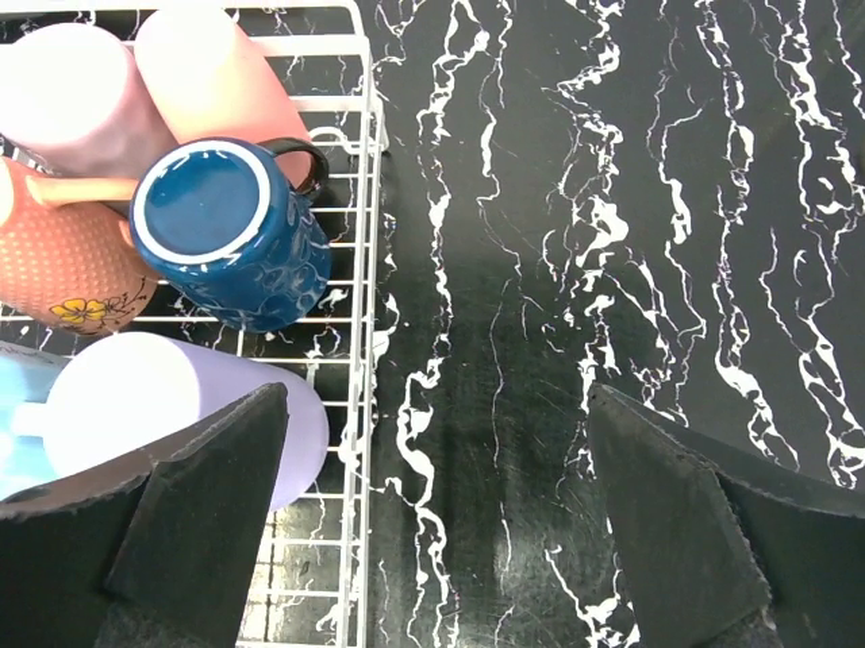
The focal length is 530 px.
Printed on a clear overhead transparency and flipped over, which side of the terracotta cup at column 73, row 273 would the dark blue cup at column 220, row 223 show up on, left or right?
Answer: left
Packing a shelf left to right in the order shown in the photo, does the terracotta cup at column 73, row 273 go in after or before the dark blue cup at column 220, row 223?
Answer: before
